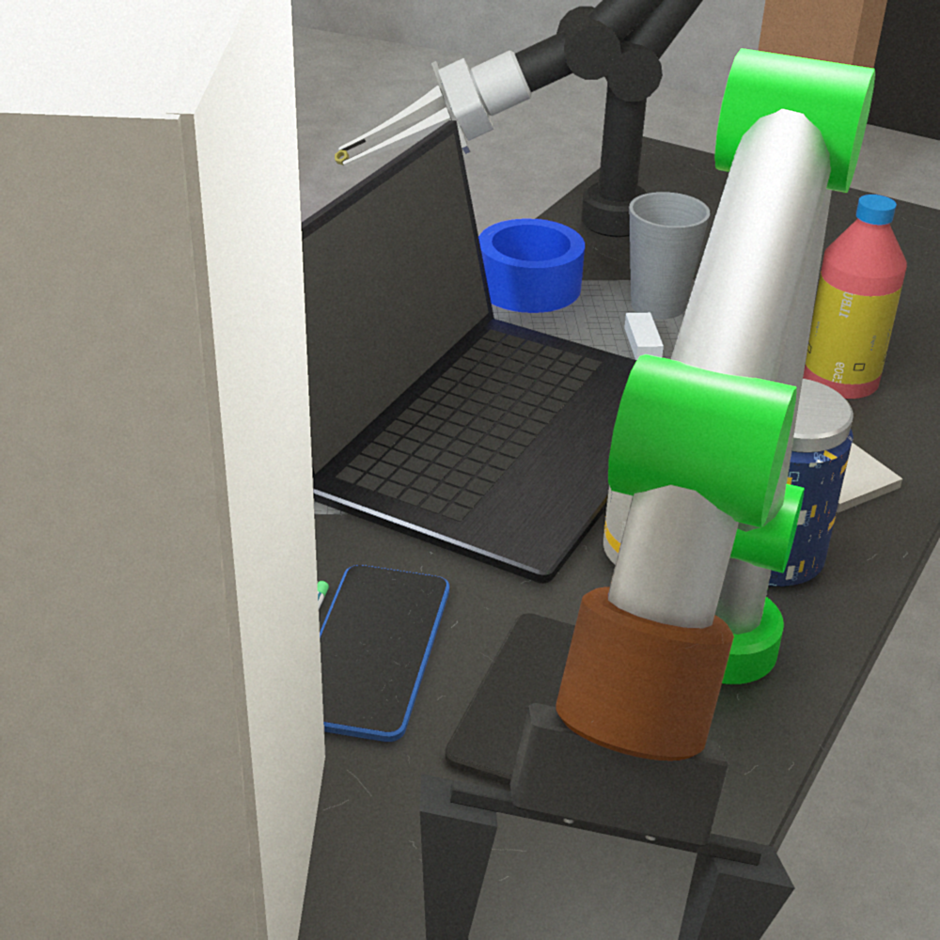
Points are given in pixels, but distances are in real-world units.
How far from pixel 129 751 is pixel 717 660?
244mm

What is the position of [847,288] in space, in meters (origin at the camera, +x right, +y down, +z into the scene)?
(0.315, -0.152, 1.193)

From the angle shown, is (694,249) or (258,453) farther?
(694,249)

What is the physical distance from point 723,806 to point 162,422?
0.514m

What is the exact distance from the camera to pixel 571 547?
1.057 meters

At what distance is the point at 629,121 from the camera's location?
1.428m

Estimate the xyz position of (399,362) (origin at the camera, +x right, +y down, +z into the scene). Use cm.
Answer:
(-5.9, -9.0, 119.1)

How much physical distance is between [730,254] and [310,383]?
0.552 metres

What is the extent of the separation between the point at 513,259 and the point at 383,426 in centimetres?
25.6

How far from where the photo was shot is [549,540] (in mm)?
1059

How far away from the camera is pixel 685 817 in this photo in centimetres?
56.9

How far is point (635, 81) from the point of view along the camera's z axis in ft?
4.574

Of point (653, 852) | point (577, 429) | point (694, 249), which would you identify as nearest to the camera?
point (653, 852)

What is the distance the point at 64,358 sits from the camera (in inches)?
18.87

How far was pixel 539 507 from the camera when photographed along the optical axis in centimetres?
109.2

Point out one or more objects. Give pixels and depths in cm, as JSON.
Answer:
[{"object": "cup", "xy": [665, 251], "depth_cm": 130.3}, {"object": "block", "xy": [643, 335], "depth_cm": 129.5}]

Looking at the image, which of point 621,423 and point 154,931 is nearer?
point 621,423

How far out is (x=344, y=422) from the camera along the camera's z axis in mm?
1131
